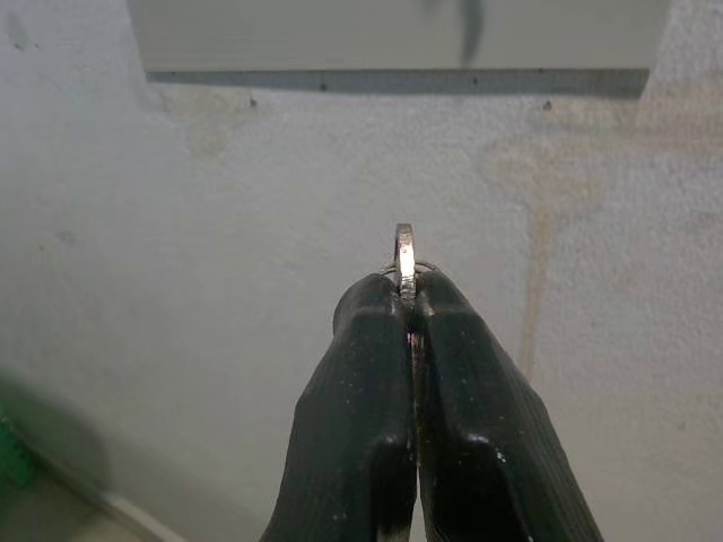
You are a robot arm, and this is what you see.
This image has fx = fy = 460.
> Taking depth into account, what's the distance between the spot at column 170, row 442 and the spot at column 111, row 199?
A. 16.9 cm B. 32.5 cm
B
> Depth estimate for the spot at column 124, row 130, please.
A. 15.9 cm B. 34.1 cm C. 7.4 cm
B
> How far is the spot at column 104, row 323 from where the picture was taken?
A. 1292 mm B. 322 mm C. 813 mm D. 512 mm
D
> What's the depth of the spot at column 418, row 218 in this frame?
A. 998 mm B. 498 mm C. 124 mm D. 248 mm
D
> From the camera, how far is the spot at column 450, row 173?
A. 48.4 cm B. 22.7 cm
B
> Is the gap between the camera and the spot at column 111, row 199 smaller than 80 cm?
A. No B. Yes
B
